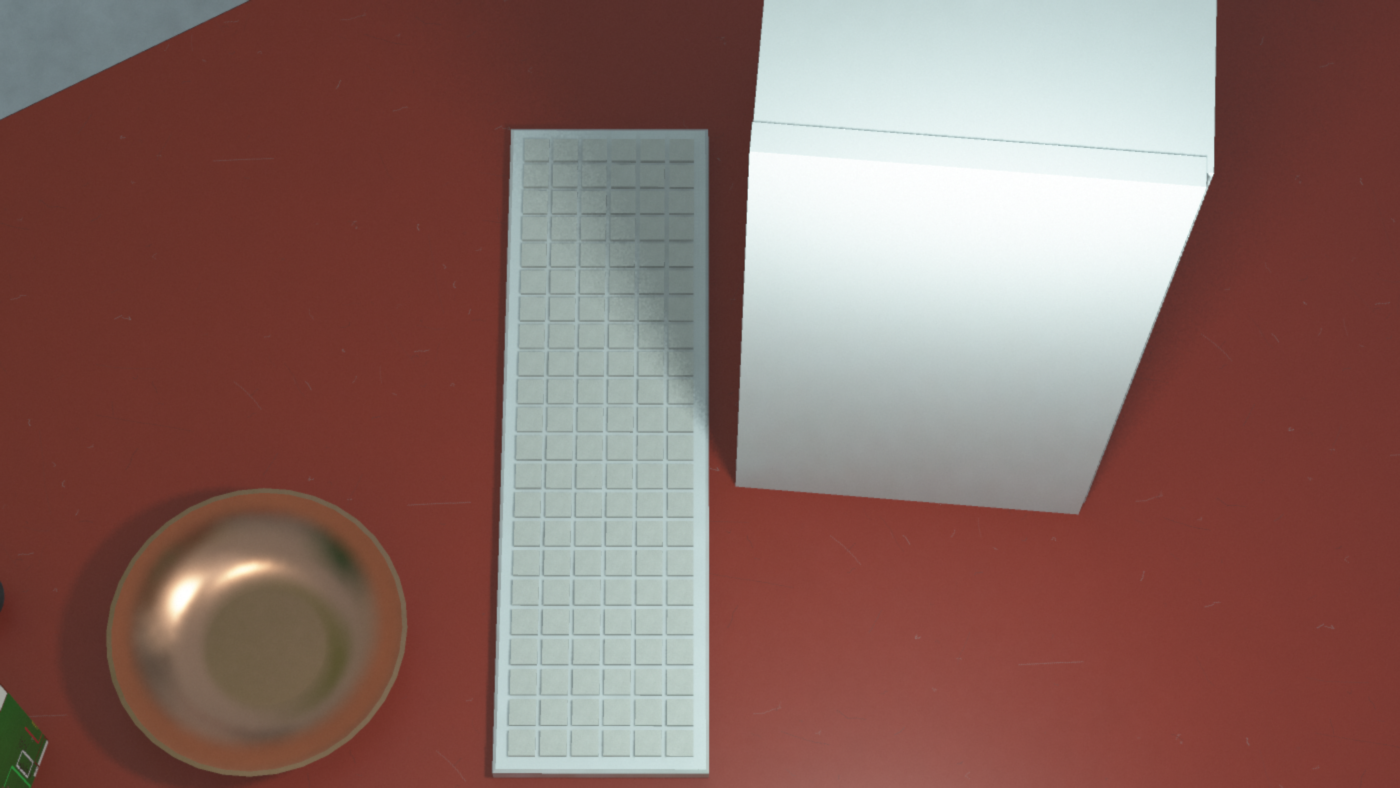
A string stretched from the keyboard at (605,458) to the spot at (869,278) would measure 0.35 m.
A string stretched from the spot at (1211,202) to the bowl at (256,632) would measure 0.68 m.
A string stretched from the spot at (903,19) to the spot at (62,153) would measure 0.71 m.
